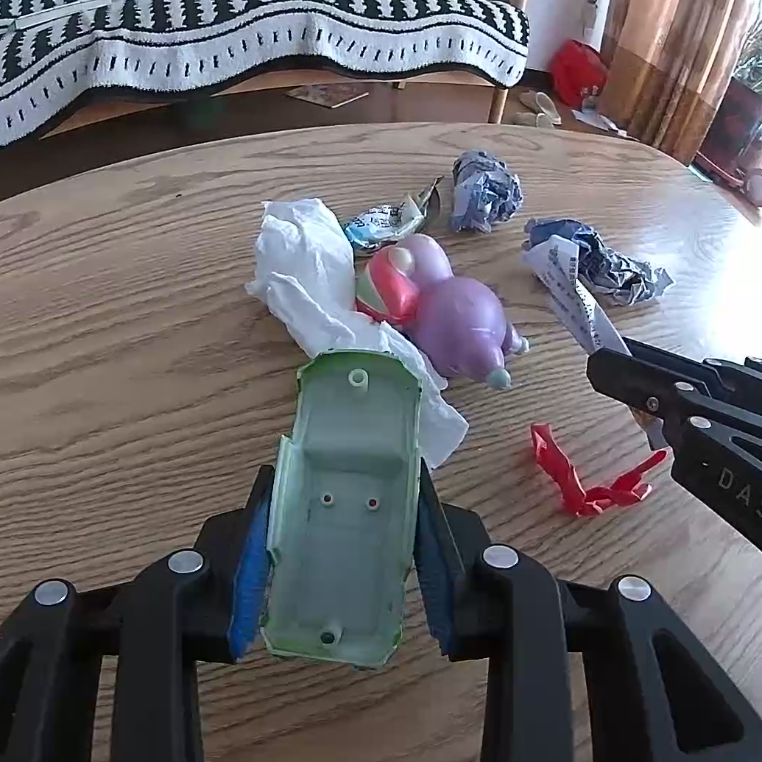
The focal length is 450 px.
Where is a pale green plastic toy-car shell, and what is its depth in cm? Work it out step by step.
Pixel: (347, 512)
Endpoints: (271, 499), (416, 515)
Size in pixels = sqrt((416 - 271)**2 + (515 - 499)**2) = 146 px
Real size ~ 3.3 cm
Distance = focal length * real size / size in pixels = 450 * 3.3 / 146 = 10.2 cm
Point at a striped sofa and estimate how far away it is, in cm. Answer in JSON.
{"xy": [188, 26], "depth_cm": 64.5}
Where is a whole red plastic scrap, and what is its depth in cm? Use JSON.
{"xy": [573, 489], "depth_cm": 15.7}
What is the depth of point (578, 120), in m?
1.65
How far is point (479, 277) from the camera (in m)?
0.24
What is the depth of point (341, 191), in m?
0.27
